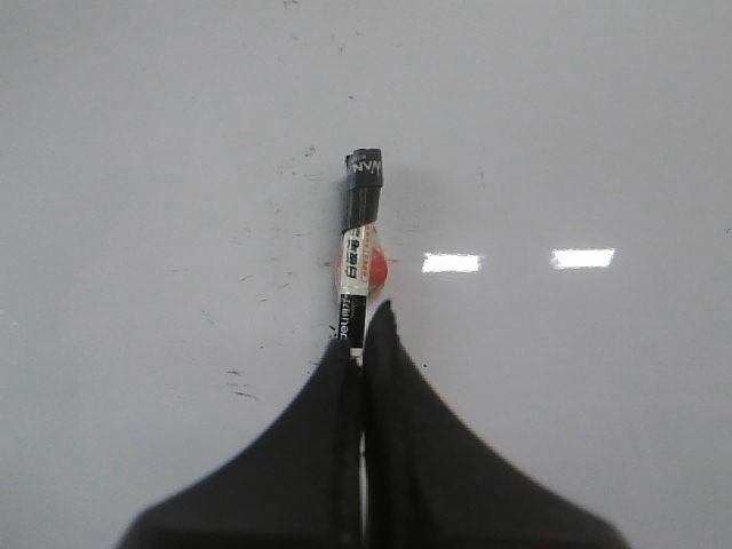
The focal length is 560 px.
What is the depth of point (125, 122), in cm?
33.9
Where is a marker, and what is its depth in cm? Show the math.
Location: (364, 182)
Edges: (341, 254), (371, 256)
Apparent span = sqrt((371 - 341)^2 + (256 - 254)^2) = 30 px
Real span ≈ 1.6 cm
Depth = focal length * real span / apparent span = 560 * 1.6 / 30 = 29.9 cm
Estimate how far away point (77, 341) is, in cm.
32.9
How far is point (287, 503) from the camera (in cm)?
6.0
